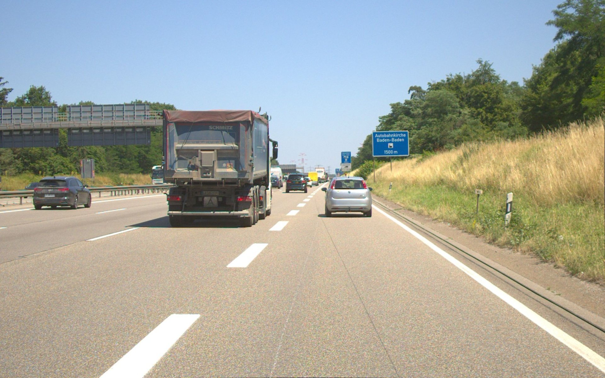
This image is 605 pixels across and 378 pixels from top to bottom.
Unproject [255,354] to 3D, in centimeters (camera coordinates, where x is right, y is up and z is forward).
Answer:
(-38, -143, 919)

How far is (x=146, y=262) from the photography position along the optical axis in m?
18.2

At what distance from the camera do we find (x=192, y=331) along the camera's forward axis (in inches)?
427

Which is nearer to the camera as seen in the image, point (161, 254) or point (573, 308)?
point (573, 308)

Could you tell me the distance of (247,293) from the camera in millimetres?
13818

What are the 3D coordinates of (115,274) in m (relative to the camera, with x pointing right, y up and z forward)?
(-2.79, -1.34, 16.25)

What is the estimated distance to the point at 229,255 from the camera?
65.6 feet

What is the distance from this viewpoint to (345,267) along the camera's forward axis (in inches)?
691

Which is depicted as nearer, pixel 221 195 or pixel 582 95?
pixel 221 195

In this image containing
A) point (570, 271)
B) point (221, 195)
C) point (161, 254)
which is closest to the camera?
point (570, 271)

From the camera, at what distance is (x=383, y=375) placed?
27.4 ft

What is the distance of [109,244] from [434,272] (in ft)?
28.4

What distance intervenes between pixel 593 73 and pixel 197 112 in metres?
48.9

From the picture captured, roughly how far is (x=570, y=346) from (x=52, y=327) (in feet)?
16.3

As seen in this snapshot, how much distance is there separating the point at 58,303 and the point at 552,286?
6681 millimetres

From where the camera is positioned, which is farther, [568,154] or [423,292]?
[568,154]

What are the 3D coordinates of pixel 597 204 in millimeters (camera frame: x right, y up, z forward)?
(6264, -410, 22759)

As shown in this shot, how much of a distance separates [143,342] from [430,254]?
11.6m

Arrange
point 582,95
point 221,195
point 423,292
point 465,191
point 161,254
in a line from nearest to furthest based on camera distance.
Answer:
point 423,292, point 161,254, point 221,195, point 465,191, point 582,95

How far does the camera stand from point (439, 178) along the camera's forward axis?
199 feet

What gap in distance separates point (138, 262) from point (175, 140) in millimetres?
11266

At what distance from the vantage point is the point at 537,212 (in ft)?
87.4

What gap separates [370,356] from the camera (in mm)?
9160
